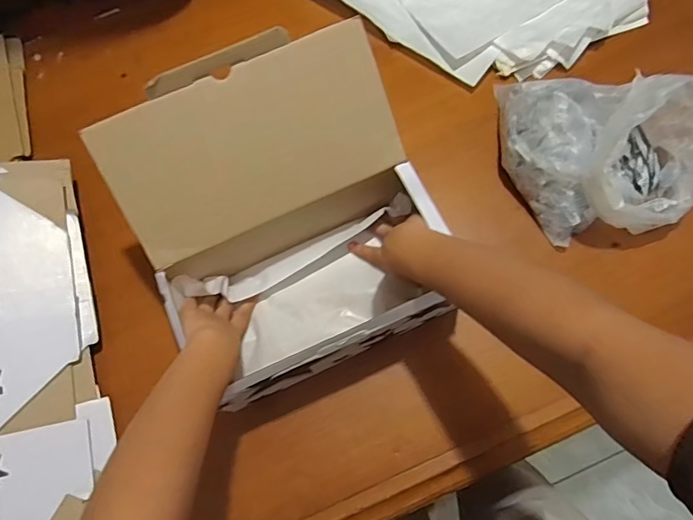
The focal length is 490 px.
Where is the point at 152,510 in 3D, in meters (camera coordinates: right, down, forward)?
(-0.109, 0.141, 0.268)

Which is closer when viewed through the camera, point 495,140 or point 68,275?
point 68,275

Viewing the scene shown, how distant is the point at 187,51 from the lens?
684mm

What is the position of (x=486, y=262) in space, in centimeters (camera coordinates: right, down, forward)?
(10.1, 0.2, 35.2)

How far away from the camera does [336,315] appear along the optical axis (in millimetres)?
550

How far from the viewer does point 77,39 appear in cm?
69.8

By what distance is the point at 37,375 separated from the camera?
504 millimetres

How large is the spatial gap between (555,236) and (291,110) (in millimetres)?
337

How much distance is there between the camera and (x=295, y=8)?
694mm

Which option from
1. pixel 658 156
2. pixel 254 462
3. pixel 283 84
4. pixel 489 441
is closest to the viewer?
pixel 283 84

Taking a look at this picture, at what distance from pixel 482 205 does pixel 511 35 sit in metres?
0.225

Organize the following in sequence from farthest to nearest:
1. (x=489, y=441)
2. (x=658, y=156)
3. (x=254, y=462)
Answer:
(x=489, y=441) → (x=658, y=156) → (x=254, y=462)

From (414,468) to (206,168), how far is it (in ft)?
1.225

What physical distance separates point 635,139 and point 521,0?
0.789 feet

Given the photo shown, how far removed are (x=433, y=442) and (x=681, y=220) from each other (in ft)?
1.217

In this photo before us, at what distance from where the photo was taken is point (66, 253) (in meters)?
0.547

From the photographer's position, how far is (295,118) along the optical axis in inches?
19.12

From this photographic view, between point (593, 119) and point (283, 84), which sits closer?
point (283, 84)

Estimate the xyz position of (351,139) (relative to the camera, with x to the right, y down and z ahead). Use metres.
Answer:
(0.005, -0.124, 0.503)

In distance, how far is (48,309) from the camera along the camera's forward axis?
524mm

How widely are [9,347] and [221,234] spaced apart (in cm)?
25.3

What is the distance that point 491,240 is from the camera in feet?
1.982
